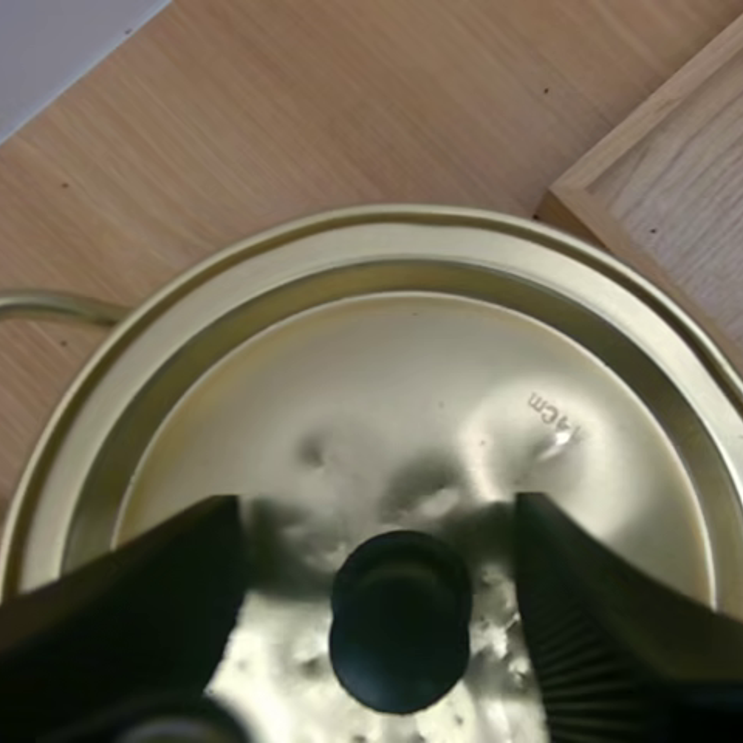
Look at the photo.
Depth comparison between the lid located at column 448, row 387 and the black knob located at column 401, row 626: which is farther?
the lid
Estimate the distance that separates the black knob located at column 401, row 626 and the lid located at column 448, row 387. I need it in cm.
roughly 5.1 centimetres
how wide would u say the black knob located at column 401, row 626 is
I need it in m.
roughly 0.024 metres
